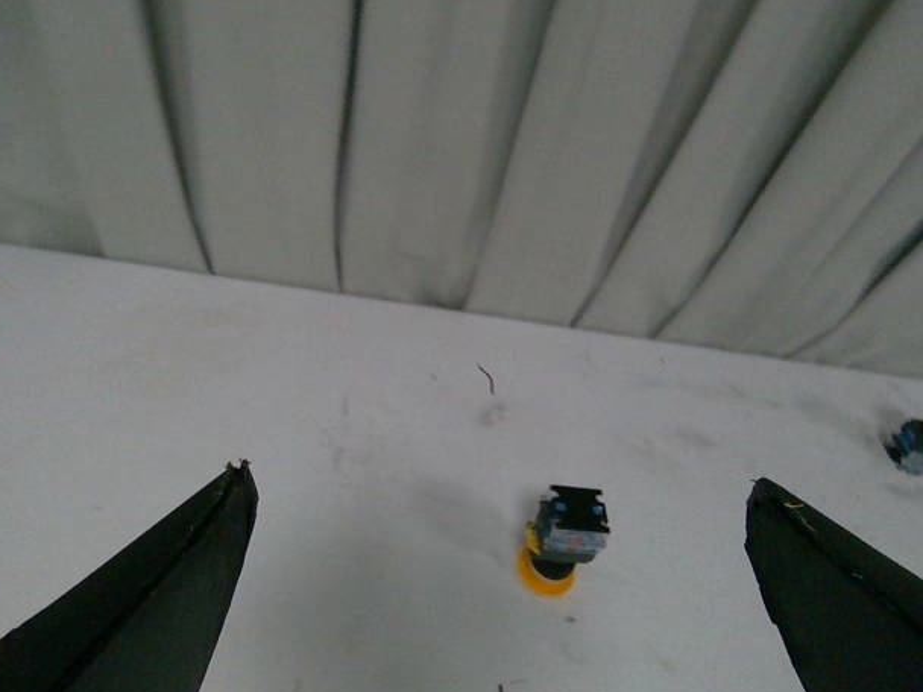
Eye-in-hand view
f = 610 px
Is the button at x=562, y=539 positioned less than 5 in from the arm's fingertips?
Answer:
No.
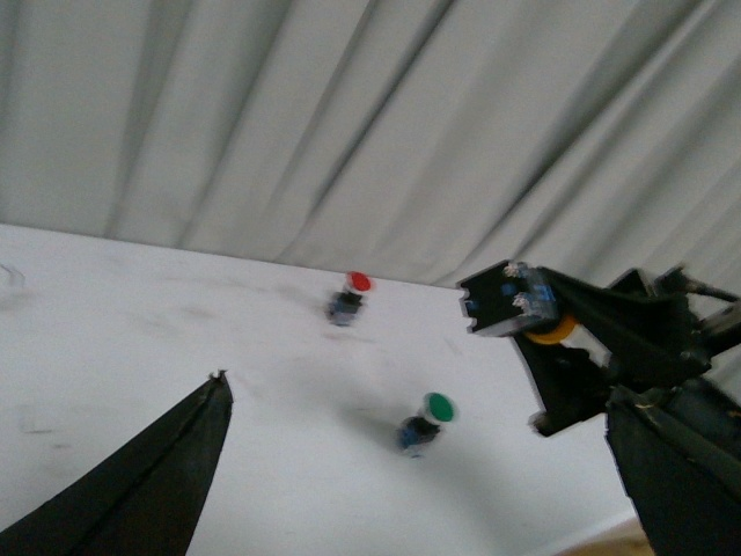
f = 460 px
Is the yellow button at x=510, y=304 positioned less than 10 in from the arm's fingertips?
Answer:
Yes.
